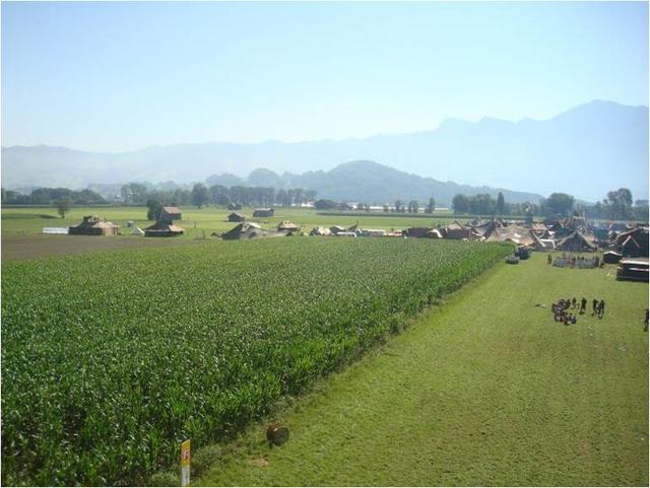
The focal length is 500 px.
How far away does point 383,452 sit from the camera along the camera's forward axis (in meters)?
17.4

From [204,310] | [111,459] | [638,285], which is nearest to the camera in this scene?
[111,459]

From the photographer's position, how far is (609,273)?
2483 inches

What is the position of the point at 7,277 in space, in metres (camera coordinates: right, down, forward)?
(-27.09, 2.86, 42.38)

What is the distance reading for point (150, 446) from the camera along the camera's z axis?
1536 centimetres

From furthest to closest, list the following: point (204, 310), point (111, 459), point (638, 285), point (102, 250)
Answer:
point (102, 250), point (638, 285), point (204, 310), point (111, 459)

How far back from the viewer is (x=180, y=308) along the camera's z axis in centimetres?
3173

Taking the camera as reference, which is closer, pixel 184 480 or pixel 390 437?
pixel 184 480

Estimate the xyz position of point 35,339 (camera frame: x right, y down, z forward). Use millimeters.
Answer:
(-13828, 4553, 23672)

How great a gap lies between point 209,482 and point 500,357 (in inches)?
731

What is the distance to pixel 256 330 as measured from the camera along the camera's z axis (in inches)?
1073

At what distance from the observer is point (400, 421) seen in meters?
19.7

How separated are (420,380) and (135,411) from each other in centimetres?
1343

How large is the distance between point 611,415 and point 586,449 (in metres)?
3.82

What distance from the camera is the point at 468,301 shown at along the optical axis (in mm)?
43281

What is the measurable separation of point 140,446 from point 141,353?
25.2 feet

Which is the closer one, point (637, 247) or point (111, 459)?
point (111, 459)

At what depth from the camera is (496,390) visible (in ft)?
76.3

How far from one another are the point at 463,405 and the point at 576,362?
9.88 metres

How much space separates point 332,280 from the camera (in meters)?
44.2

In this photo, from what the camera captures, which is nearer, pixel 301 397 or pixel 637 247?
pixel 301 397

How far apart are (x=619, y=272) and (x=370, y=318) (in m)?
42.3

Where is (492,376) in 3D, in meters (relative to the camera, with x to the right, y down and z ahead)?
(8.41, 6.70, 24.98)
